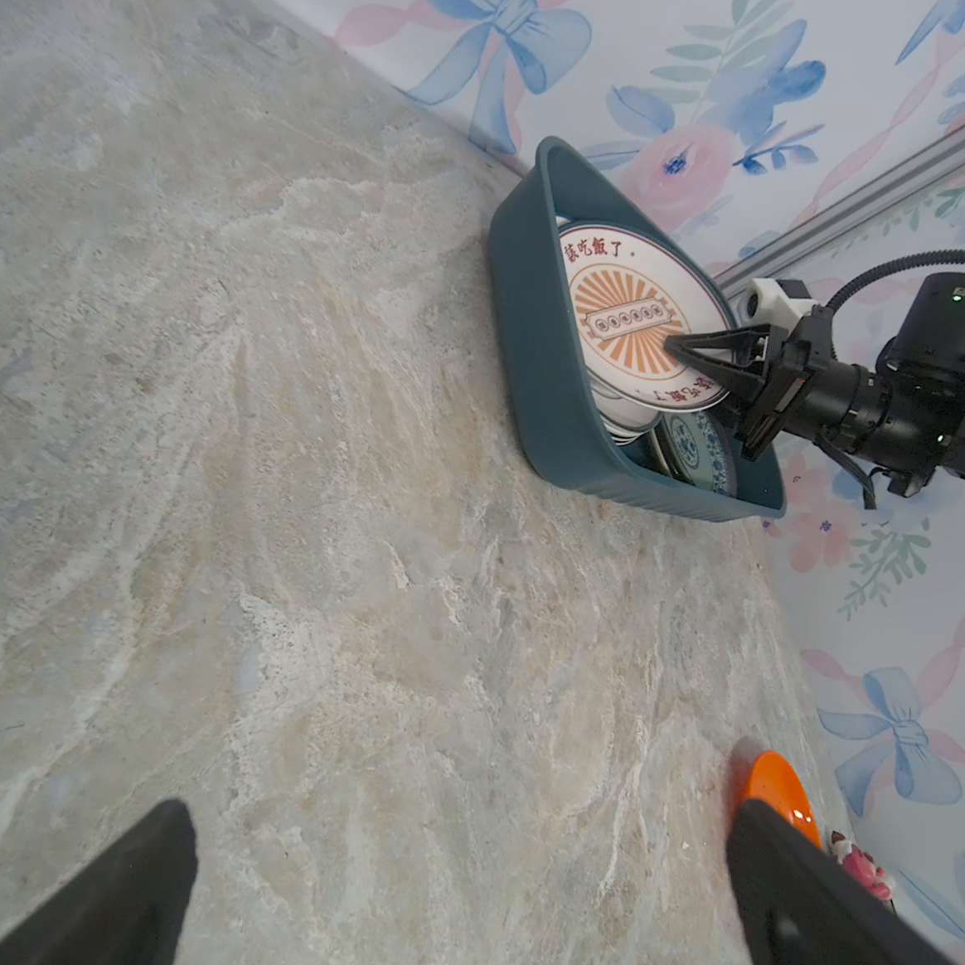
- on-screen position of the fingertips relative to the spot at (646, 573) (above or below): below
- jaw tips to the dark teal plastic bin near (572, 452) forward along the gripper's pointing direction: 26.9 cm
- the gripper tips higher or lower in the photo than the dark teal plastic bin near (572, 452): lower
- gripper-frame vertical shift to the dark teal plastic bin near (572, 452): down: 4.4 cm
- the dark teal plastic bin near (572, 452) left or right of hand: right
